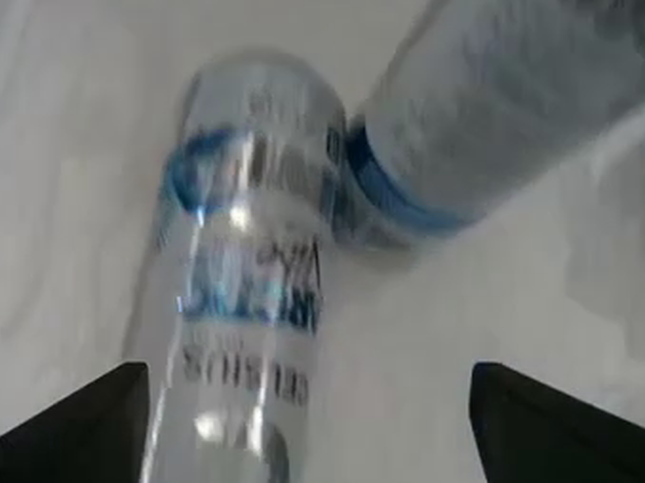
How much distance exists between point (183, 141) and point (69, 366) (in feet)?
0.27

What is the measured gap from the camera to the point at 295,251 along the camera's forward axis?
167mm

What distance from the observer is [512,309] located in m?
0.25

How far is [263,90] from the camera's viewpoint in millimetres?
178

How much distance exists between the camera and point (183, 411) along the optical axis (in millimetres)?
144

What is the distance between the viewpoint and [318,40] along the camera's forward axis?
269 millimetres

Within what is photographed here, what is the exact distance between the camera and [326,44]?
269mm

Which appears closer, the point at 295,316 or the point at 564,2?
the point at 564,2

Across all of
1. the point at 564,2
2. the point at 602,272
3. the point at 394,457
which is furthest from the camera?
the point at 602,272

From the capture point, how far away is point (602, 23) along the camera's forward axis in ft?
0.41

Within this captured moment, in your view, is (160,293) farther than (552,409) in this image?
Yes

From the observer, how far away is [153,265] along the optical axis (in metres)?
0.17

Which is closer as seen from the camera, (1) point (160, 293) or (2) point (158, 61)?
(1) point (160, 293)

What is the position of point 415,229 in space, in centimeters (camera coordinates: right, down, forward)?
(2.9, -0.4, 20.3)

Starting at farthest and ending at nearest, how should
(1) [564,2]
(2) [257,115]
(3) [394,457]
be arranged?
(3) [394,457] > (2) [257,115] > (1) [564,2]

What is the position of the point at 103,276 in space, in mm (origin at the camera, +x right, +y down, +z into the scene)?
(-75, 12, 203)

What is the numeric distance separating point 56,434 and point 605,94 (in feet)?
0.41

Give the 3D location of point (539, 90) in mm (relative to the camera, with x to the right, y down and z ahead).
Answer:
(46, -32, 141)

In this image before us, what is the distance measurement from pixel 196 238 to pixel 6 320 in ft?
0.26

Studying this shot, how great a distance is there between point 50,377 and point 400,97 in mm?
136

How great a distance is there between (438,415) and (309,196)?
0.10 meters

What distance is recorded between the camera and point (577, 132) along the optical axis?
0.492ft

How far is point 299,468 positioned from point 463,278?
0.395ft
